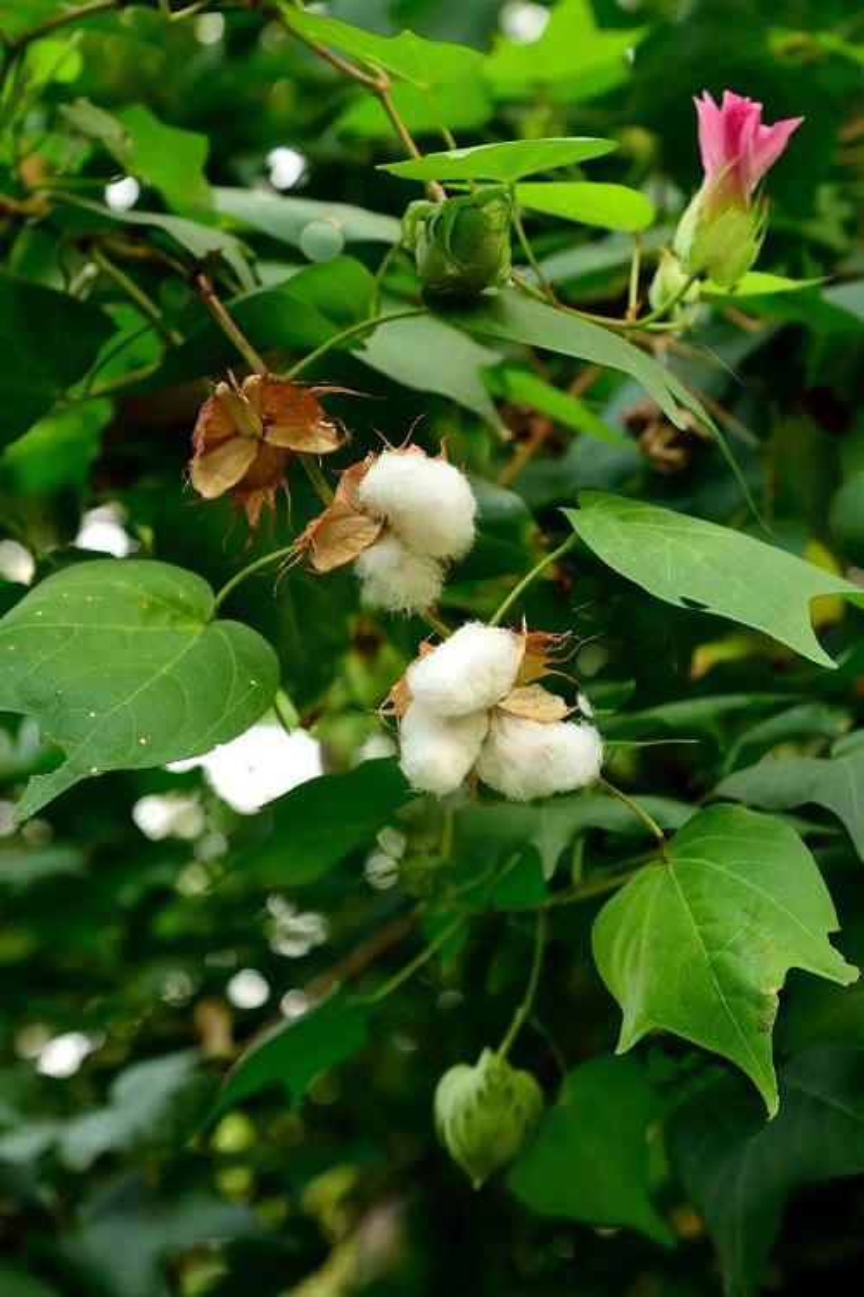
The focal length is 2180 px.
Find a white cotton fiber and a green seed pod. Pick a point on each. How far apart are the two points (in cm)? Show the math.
White cotton fiber: pixel (538, 757), depth ≈ 53.4 cm
Green seed pod: pixel (486, 1114), depth ≈ 69.3 cm
Difference in the image plane ≈ 12.2 cm
Depth difference = 69.3 - 53.4 = 15.9 cm
Distance = √(difference in the image plane² + depth difference²) = √(12.2² + 15.9²) = 20.0 cm
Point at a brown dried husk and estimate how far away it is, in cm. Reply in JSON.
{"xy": [254, 449], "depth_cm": 59.9}
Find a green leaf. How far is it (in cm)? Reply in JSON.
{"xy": [719, 938], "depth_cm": 54.0}
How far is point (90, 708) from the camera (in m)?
0.54
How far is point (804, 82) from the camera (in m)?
0.89
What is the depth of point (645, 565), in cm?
56.4
